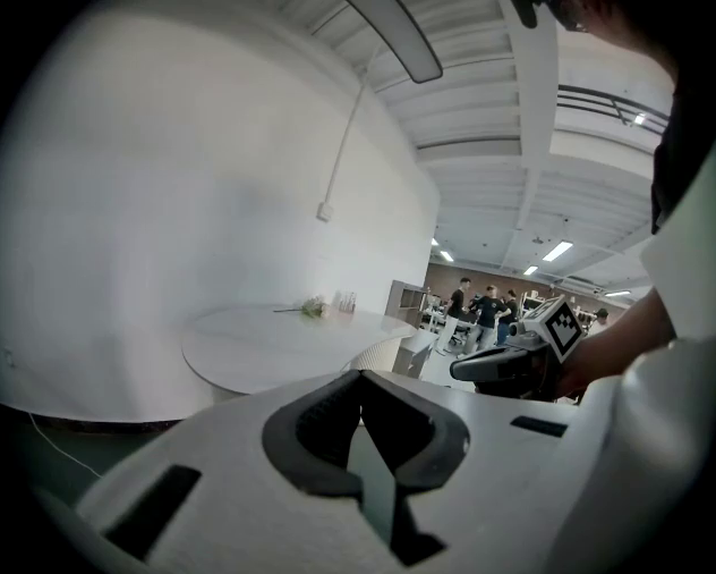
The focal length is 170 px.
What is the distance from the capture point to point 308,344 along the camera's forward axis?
0.566 metres

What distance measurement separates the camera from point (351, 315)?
1.090 m

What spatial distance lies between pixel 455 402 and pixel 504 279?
6766 mm

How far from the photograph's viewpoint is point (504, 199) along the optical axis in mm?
1986

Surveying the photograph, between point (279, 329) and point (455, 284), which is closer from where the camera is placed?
point (279, 329)

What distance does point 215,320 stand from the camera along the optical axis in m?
0.517

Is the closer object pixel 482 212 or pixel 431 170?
pixel 431 170

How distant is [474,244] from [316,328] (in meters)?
5.281

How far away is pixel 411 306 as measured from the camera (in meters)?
2.091

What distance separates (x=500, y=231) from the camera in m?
3.108

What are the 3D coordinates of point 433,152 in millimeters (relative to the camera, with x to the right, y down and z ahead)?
(876, -1570, 1591)

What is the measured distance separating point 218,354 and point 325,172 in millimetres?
1061

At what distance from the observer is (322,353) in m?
0.524

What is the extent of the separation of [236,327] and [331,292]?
28.26 inches

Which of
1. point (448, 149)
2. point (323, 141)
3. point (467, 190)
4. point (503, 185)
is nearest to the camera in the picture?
point (323, 141)

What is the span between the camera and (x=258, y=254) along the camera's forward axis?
76.5 cm

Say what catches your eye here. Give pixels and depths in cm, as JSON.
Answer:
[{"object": "table", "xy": [279, 338], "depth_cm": 54.5}]

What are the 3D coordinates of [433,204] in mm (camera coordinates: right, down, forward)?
(1156, -1266, 2351)
